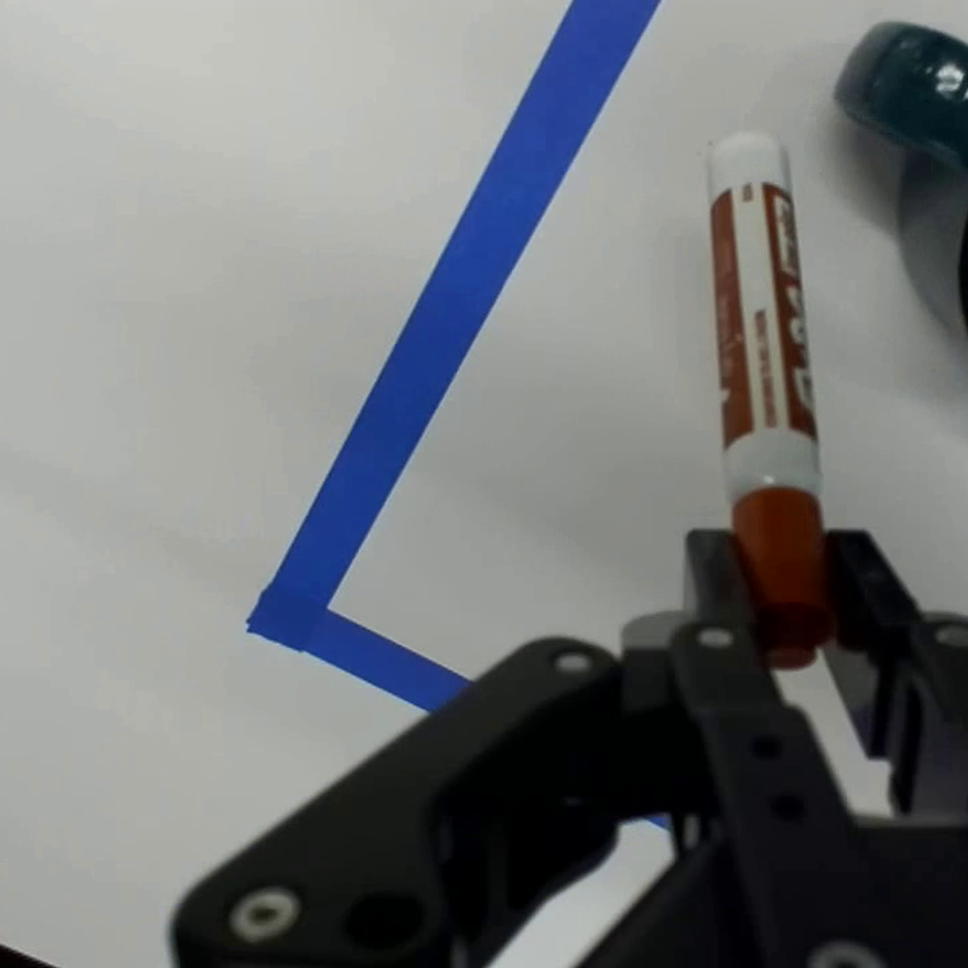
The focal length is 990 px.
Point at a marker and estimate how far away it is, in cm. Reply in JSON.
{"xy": [765, 401], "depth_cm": 18.8}
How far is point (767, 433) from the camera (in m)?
0.183
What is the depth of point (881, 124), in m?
0.248
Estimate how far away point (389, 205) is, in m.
0.331
